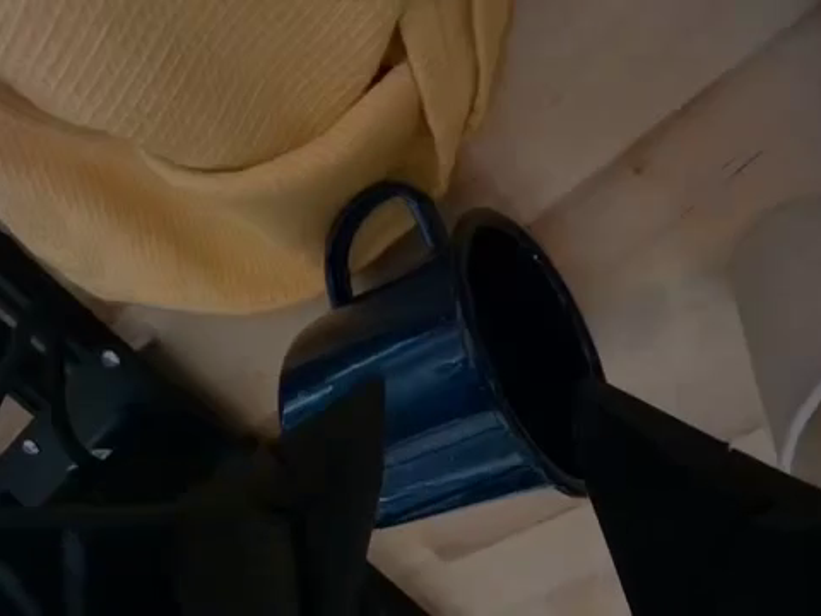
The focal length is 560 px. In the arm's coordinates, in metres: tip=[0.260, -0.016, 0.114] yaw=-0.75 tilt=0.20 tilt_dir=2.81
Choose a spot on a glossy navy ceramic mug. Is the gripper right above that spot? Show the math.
Glossy navy ceramic mug: pixel (471, 336)
Spot straight below the gripper: (521, 238)
Error right in the image ≈ -0.009 m
Error up in the image ≈ -0.006 m
Image right, in the arm's axes = (cos(yaw), sin(yaw)) = (cos(-0.75), sin(-0.75)) = (0.732, -0.682)
Image up, in the arm's axes = (-sin(yaw), cos(yaw)) = (0.682, 0.732)
Move = error right × image right + error up × image up = -0.009 × (0.732, -0.682) + (-0.006) × (0.682, 0.732) = (-0.011, 0.002) m
New position = tip + move = (0.260, -0.016) + (-0.011, 0.002) = (0.249, -0.014) m
Length of the move = √((-0.011)² + 0.002²) = 0.011 m
Lined up (within 0.02 m)? 0.011 < 0.02, so yes
